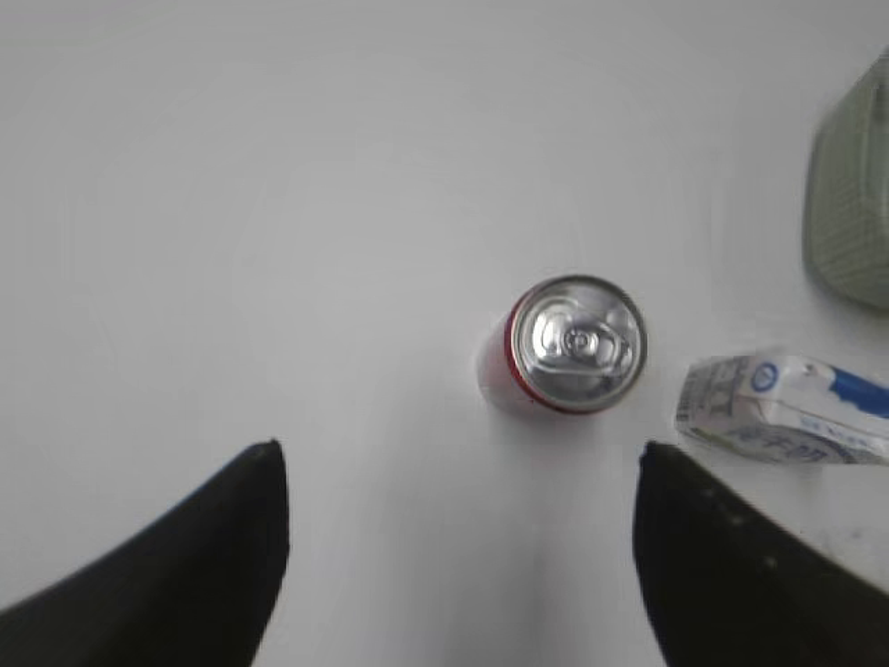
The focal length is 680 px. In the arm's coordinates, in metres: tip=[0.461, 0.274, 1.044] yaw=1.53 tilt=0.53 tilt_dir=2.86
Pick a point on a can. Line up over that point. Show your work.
Can: at (572, 345)
Where the gripper would land: (387, 445)
Offset right in the picture ≈ 0.062 m
Offset up in the picture ≈ 0.043 m
Picture right, in the arm's axes = (cos(yaw), sin(yaw)) = (cos(1.53), sin(1.53)) = (0.041, 0.999)
Picture up, in the arm's axes = (-sin(yaw), cos(yaw)) = (-0.999, 0.041)
Move = offset right * picture right + offset up * picture up = 0.062 * (0.041, 0.999) + 0.043 * (-0.999, 0.041) = (-0.040, 0.064) m
New position = tip + move = (0.461, 0.274) + (-0.040, 0.064) = (0.421, 0.338) m
Distance to move = sqrt((-0.040)^2 + 0.064^2) = 0.075 m
Lined up before the move (within 0.02 m)? 0.075 >= 0.02, so no
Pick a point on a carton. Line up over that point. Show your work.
Carton: at (778, 412)
Where the gripper would land: (387, 445)
Offset right in the picture ≈ 0.160 m
Offset up in the picture ≈ 0.021 m
Picture right, in the arm's axes = (cos(yaw), sin(yaw)) = (cos(1.53), sin(1.53)) = (0.041, 0.999)
Picture up, in the arm's axes = (-sin(yaw), cos(yaw)) = (-0.999, 0.041)
Move = offset right * picture right + offset up * picture up = 0.160 * (0.041, 0.999) + 0.021 * (-0.999, 0.041) = (-0.014, 0.161) m
New position = tip + move = (0.461, 0.274) + (-0.014, 0.161) = (0.447, 0.435) m
Distance to move = sqrt((-0.014)^2 + 0.161^2) = 0.162 m
Lined up before the move (within 0.02 m)? 0.162 >= 0.02, so no
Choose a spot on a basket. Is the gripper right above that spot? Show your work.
Basket: at (850, 210)
Where the gripper would land: (387, 445)
Offset right in the picture ≈ 0.249 m
Offset up in the picture ≈ 0.132 m
Picture right, in the arm's axes = (cos(yaw), sin(yaw)) = (cos(1.53), sin(1.53)) = (0.041, 0.999)
Picture up, in the arm's axes = (-sin(yaw), cos(yaw)) = (-0.999, 0.041)
Move = offset right * picture right + offset up * picture up = 0.249 * (0.041, 0.999) + 0.132 * (-0.999, 0.041) = (-0.122, 0.254) m
New position = tip + move = (0.461, 0.274) + (-0.122, 0.254) = (0.339, 0.528) m
Distance to move = sqrt((-0.122)^2 + 0.254^2) = 0.282 m
Lined up (within 0.02 m)? 0.282 >= 0.02, so no
